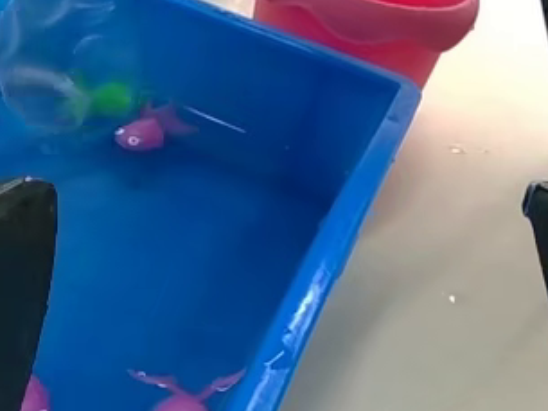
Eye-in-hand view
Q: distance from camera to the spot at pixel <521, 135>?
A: 18.2 inches, roughly.
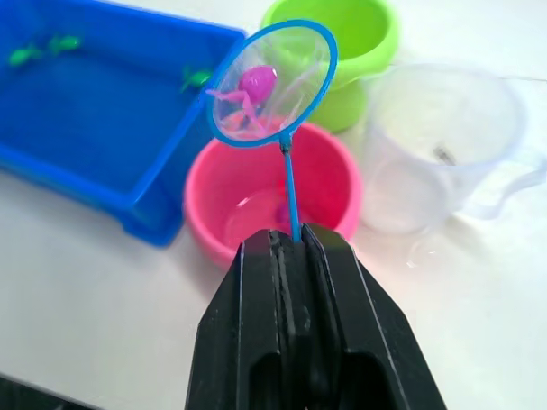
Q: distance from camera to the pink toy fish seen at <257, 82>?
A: 7.3 inches, roughly.
